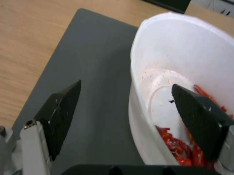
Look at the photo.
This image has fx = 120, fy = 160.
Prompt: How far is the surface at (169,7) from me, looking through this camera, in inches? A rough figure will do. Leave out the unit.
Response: 17

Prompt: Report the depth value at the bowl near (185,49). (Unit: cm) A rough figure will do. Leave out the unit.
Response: 24

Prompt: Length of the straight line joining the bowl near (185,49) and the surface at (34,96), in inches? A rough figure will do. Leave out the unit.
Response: 11

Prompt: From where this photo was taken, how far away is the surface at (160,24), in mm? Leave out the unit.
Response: 206

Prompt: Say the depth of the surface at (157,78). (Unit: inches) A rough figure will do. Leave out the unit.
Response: 10

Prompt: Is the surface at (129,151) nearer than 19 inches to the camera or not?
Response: yes

